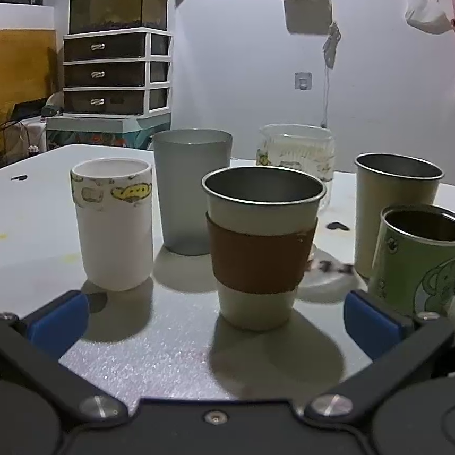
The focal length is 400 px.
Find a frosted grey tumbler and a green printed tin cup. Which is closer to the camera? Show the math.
Frosted grey tumbler: at (185, 154), depth ≈ 34.4 cm
Green printed tin cup: at (424, 242), depth ≈ 23.2 cm
Comparison: 23.2 < 34.4
Closer to the camera: green printed tin cup
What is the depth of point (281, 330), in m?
0.28
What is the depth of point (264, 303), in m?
0.26
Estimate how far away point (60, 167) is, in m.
0.68
